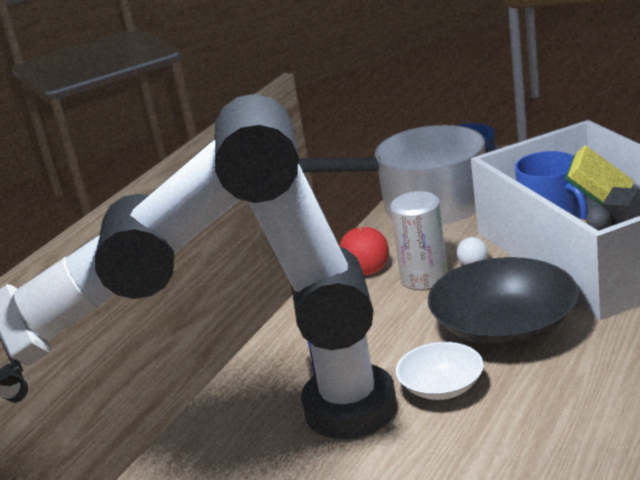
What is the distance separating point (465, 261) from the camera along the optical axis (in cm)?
145.6

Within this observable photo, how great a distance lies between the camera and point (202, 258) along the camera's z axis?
1.785 metres

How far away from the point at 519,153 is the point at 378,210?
260 millimetres

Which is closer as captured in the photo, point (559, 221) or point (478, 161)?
point (559, 221)

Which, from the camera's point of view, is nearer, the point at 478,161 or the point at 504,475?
the point at 504,475

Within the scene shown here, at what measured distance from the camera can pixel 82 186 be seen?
10.309ft

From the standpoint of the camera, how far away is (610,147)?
1.517 metres

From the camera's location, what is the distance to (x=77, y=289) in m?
1.113

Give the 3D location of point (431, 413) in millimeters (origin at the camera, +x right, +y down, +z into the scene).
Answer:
(127, 198, 1201)

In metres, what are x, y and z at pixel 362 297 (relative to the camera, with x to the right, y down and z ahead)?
(0.045, 0.060, 1.108)

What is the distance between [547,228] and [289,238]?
43.0 cm

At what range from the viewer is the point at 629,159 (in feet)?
4.863

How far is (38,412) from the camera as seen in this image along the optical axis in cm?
147.5

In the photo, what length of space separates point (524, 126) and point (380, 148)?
1714 mm

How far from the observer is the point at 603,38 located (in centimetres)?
404.7

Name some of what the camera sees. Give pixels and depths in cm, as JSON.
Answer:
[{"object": "can", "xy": [419, 239], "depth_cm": 140.3}, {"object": "bowl", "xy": [439, 370], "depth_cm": 126.5}]

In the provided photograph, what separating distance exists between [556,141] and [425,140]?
244 mm

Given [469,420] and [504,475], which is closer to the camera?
[504,475]
